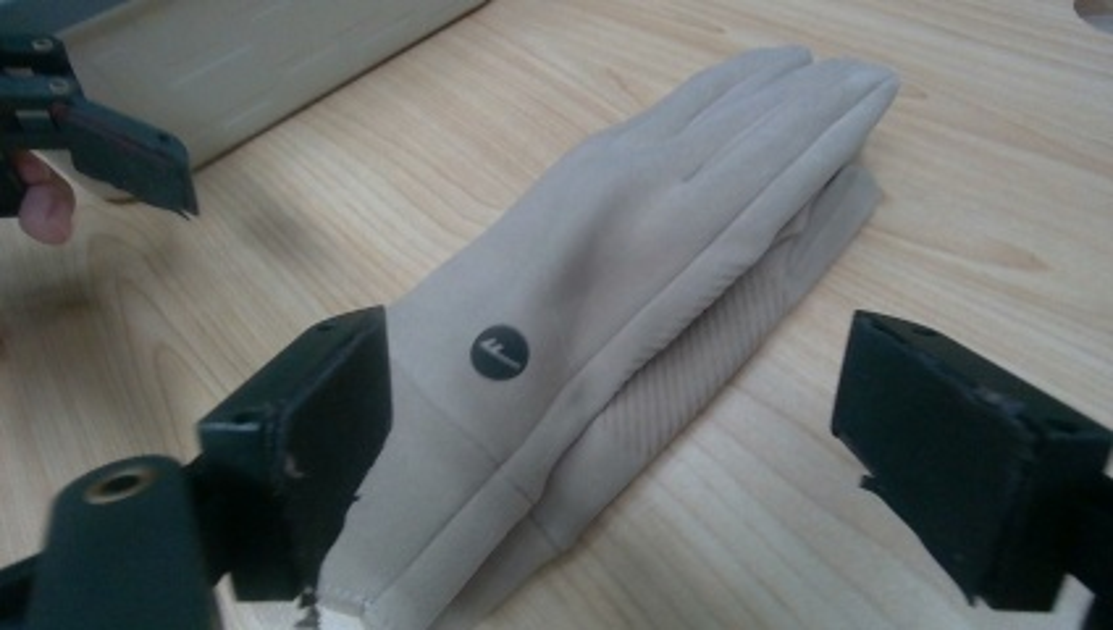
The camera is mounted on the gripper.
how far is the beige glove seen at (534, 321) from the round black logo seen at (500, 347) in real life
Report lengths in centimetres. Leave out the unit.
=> 1.2
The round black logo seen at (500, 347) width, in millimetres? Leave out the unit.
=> 14
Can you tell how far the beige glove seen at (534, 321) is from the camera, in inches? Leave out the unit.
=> 5.9
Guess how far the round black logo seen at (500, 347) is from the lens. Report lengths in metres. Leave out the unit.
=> 0.144
